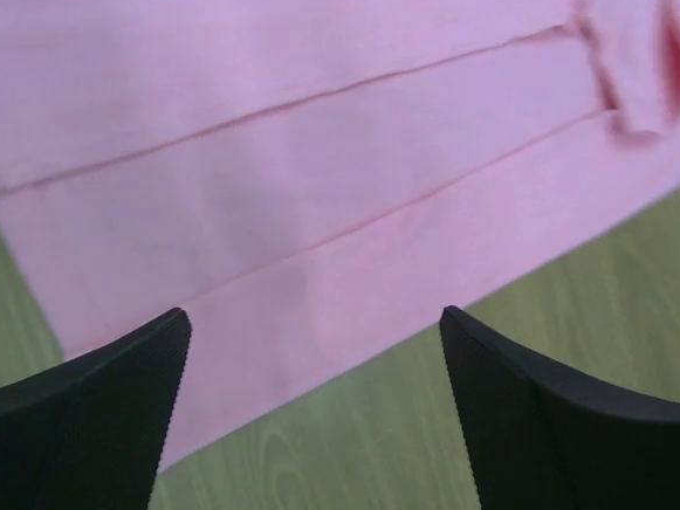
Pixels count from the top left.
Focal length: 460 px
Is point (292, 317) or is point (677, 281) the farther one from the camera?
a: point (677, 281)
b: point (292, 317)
a
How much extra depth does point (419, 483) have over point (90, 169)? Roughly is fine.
6 cm.
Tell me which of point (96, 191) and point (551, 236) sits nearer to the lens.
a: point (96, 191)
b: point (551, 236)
a
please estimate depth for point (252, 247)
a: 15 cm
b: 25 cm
b
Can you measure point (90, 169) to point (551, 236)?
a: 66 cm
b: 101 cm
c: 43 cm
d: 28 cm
d
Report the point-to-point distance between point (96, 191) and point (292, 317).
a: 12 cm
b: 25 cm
a
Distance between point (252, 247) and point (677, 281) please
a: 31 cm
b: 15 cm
a
